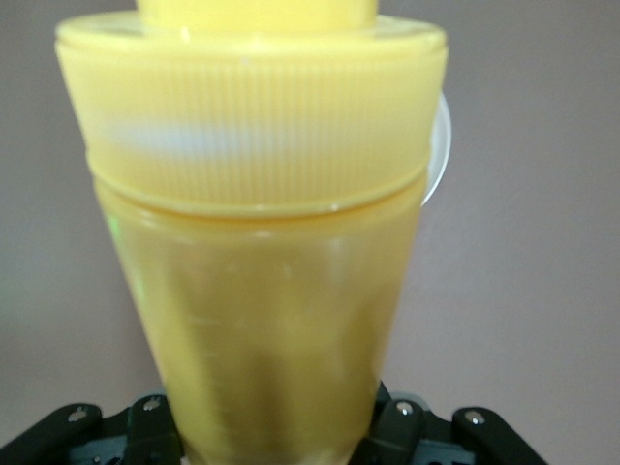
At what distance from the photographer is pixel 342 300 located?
0.079 m

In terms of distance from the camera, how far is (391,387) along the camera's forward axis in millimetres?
379

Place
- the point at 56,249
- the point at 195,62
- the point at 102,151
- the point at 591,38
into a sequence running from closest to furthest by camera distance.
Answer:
the point at 195,62 < the point at 102,151 < the point at 591,38 < the point at 56,249

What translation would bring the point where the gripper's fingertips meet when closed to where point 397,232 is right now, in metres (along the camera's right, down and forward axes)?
(0.077, -0.061, 0.129)

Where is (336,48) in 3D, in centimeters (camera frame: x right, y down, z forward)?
(0.6, -4.6, 9.3)

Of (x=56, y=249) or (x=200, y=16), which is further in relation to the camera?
(x=56, y=249)

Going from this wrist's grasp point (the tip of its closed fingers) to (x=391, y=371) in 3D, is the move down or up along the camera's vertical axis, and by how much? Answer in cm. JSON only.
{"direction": "down", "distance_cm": 8.0}

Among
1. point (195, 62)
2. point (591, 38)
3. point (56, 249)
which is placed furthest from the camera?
point (56, 249)

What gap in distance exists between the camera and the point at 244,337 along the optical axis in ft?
0.242

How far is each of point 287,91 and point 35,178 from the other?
50.1 centimetres

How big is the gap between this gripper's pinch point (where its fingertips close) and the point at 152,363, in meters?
0.326

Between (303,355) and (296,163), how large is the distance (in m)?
0.048

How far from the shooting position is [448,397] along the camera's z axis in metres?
0.369

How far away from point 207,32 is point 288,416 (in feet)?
0.322

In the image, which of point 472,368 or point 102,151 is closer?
point 102,151

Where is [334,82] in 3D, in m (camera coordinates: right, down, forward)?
(0.006, -0.038, 0.094)

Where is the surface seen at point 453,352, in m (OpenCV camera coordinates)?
(0.140, 0.117, 0.369)

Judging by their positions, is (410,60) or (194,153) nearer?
(194,153)

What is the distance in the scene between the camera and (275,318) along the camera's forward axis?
71mm

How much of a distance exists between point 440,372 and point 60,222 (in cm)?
46.4

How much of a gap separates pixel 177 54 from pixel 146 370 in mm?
433

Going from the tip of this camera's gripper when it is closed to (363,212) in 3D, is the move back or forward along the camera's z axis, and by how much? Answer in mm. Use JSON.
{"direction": "forward", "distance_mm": 65}

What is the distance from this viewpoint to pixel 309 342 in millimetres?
74

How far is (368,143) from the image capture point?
0.501ft

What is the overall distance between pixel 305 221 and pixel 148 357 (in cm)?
39.6

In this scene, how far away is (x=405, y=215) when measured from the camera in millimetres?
308

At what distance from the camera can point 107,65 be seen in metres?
0.086
